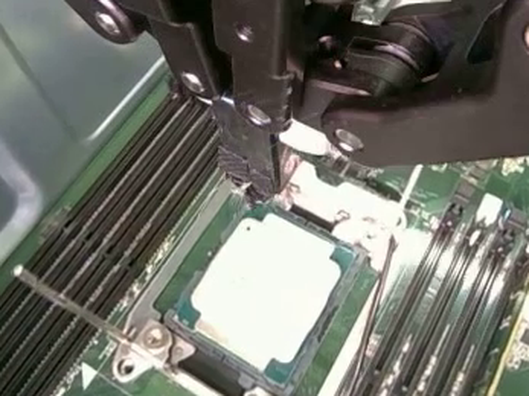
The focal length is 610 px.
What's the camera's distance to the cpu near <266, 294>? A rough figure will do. 210 millimetres
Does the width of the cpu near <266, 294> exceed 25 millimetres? yes
